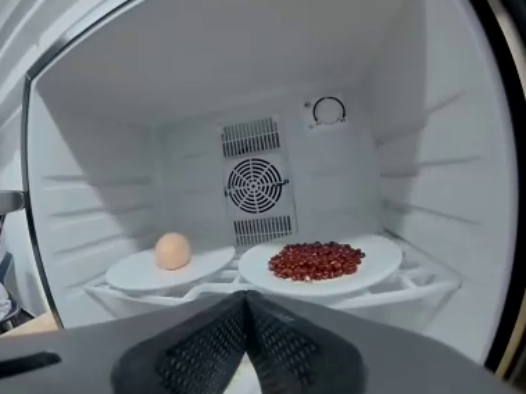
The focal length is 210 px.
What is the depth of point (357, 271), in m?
0.16
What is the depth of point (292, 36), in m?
0.17
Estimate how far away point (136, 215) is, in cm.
29.4
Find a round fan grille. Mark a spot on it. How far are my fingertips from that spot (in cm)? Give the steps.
Where the fingertips would meet: at (236, 288), depth ≈ 10.7 cm
Round fan grille: at (254, 182), depth ≈ 30.9 cm
Forward = object depth − fingertip depth = 30.9 − 10.7 = 20.2 cm
Right of the fingertips ≈ 1.5 cm
Down from the fingertips ≈ -6.4 cm
Total distance = √(forward² + right² + down²) = √(20.2² + 1.5² + (-6.4)²) = 21.2 cm
